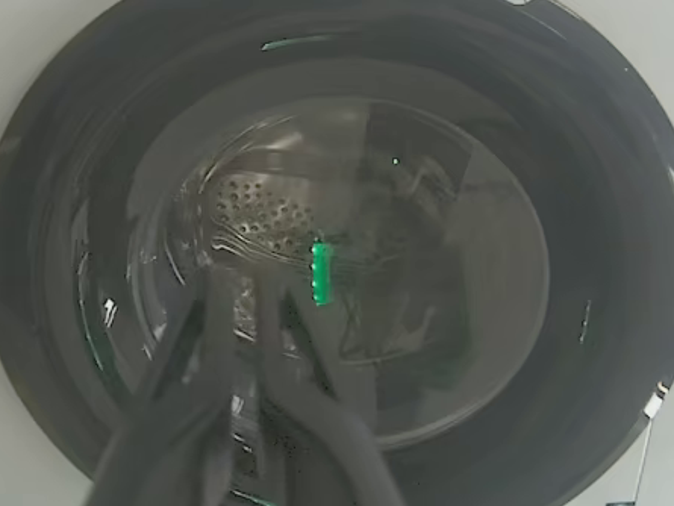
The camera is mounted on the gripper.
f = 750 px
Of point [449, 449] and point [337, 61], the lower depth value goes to point [337, 61].
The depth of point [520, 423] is 550 mm.
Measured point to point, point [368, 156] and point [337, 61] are 90 mm apart.
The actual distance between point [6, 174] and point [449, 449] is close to 361 mm.
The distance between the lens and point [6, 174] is 433 mm.
